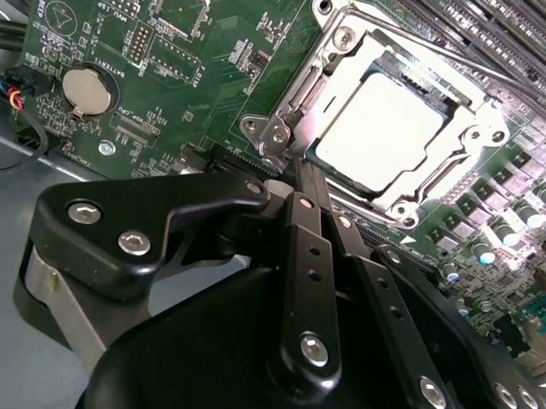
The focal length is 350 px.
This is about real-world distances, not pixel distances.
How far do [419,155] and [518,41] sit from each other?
0.178ft

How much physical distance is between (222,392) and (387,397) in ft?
0.104

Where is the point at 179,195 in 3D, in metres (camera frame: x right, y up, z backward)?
(-0.025, 0.002, -0.093)

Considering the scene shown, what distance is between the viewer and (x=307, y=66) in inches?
5.41

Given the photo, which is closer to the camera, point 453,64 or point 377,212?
point 453,64

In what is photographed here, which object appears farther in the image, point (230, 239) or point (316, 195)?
point (316, 195)

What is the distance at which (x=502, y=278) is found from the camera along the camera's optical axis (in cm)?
19.7

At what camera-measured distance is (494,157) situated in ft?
0.519

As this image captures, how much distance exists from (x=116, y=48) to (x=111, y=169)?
5.8 centimetres

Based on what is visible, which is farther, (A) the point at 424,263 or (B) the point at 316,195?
(A) the point at 424,263

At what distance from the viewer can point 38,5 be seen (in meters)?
0.135

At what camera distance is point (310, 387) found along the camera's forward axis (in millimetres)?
58

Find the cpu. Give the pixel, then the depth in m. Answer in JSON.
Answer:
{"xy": [384, 135], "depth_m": 0.147}

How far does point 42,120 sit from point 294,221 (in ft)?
0.439

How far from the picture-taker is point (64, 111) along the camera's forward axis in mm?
158

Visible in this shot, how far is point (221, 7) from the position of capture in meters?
0.132

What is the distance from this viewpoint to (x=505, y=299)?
207mm

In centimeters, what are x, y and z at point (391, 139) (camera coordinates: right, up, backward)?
(5.0, 2.8, -14.8)
